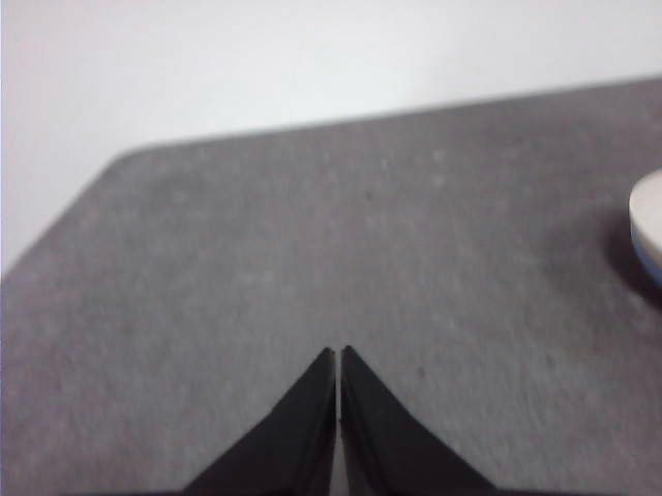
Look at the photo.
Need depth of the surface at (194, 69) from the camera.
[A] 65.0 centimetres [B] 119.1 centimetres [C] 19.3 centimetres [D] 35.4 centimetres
[A]
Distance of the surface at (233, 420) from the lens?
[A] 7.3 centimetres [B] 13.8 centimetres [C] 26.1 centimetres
[C]
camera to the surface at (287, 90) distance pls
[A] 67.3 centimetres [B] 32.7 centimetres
[A]
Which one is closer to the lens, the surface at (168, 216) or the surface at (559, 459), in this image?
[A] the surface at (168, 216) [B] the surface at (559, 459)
[B]
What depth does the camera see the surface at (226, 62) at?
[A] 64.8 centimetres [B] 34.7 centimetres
[A]
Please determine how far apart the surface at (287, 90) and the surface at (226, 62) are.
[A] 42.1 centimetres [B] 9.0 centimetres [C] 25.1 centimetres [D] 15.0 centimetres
[B]
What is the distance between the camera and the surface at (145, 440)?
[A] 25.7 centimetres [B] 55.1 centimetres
[A]
